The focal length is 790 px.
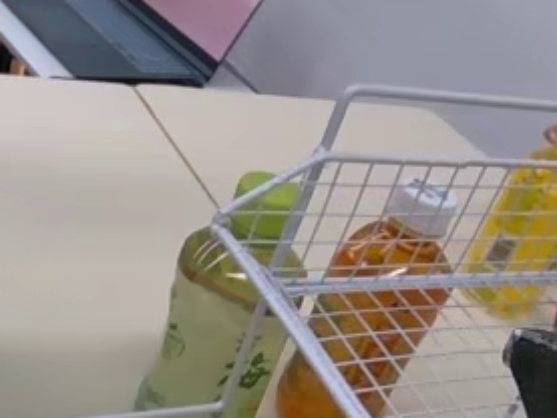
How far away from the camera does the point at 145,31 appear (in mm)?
1286

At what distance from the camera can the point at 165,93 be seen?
81.3 centimetres

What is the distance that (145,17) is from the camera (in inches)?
52.02

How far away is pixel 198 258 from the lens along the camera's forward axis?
34.9 centimetres

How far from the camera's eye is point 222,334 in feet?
1.142

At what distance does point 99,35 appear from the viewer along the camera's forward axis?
1.211 m

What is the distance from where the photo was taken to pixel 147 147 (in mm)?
696

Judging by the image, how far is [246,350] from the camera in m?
0.352

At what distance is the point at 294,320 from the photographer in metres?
0.243
